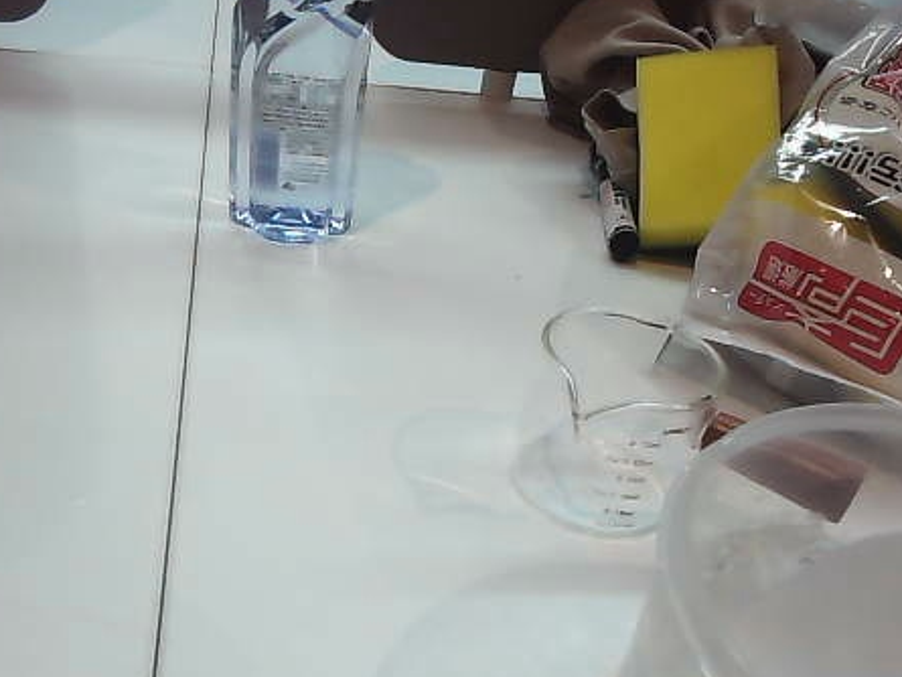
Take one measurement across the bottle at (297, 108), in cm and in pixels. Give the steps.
Real span ≈ 5.9 cm
Edge pixels: (232, 108), (361, 108)
Span in pixels = 361 − 232 = 129 px
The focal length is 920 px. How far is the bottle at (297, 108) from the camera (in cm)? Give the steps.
Depth = focal length × real span / span in pixels = 920 × 5.9 / 129 = 42.1 cm
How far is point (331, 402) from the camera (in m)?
0.35
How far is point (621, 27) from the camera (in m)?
0.56
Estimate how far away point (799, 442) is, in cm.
24.0
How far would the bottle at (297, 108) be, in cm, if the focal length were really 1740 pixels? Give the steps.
Depth = focal length × real span / span in pixels = 1740 × 5.9 / 129 = 79.6 cm
